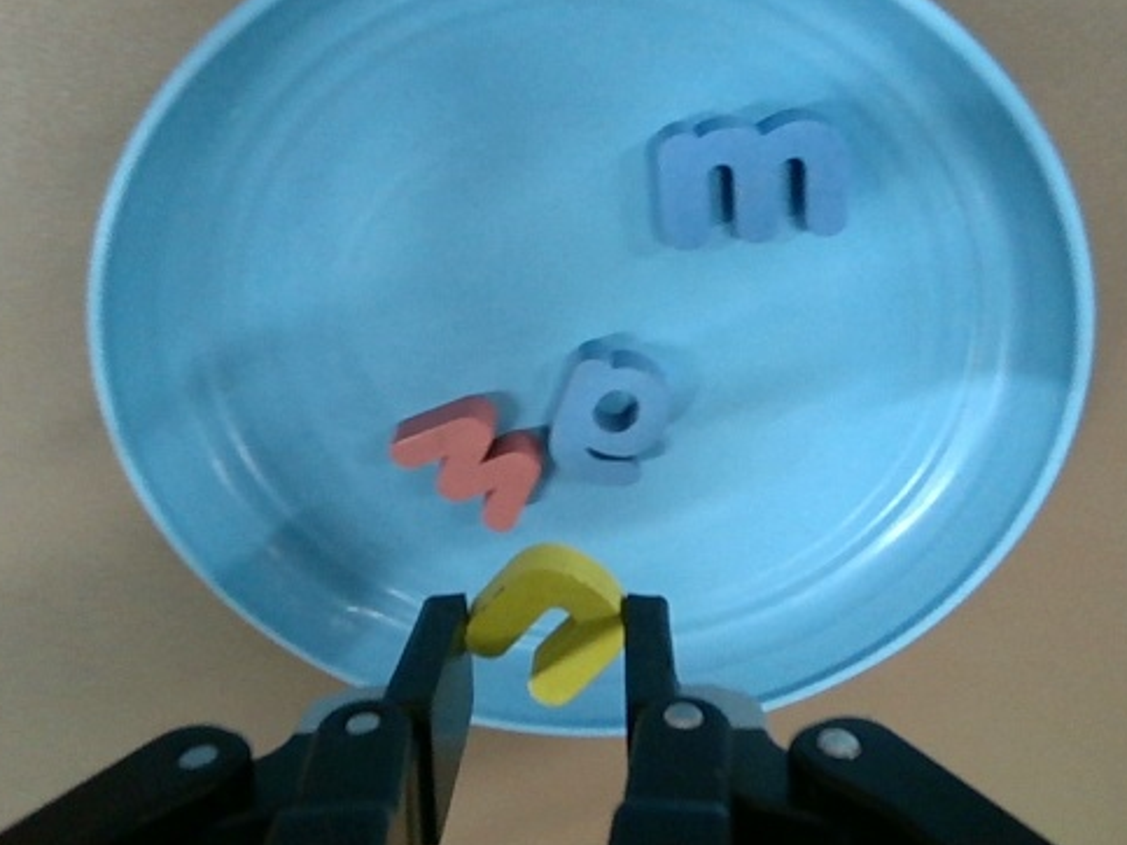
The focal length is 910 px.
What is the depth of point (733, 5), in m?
0.159
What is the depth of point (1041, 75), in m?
0.173
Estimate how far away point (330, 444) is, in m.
0.211
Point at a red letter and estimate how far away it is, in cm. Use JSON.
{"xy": [477, 456], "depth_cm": 20.4}
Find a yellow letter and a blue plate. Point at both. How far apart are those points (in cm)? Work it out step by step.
Yellow letter: at (547, 577), depth: about 14.9 cm
Blue plate: at (369, 169), depth: about 17.9 cm
Gap across the image: about 8.1 cm
Depth gap = 17.9 - 14.9 = 3.0 cm
Straight-line distance = sqrt(gap across the image^2 + depth gap^2) = sqrt(8.1^2 + 3.0^2) = 8.6 cm
